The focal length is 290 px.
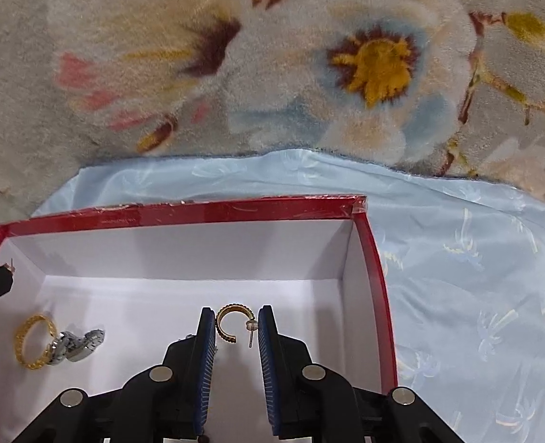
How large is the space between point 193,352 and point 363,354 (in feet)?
0.343

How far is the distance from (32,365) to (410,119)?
413 mm

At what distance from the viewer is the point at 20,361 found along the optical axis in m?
0.183

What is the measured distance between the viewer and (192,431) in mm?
59

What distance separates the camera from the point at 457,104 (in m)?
0.213

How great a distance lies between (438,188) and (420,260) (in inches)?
3.78

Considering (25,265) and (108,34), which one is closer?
(108,34)

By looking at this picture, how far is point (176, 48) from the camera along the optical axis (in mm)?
179

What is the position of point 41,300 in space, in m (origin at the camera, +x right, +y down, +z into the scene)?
(-0.244, 0.080, 0.234)

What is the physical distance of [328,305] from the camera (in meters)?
0.214

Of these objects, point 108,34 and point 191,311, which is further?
point 191,311

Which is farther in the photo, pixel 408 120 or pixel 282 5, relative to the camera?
pixel 408 120

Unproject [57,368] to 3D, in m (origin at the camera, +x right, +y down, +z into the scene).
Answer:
(-0.188, 0.128, 0.185)

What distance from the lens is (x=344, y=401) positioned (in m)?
0.063

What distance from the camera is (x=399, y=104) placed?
0.707 ft

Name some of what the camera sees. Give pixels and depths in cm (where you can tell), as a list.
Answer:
- gold ring-shaped bracelet (34, 342)
- pale blue cloth (498, 306)
- silver watch (77, 347): 19.3 cm

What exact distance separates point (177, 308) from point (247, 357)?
0.235 feet

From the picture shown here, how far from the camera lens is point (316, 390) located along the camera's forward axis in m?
0.068
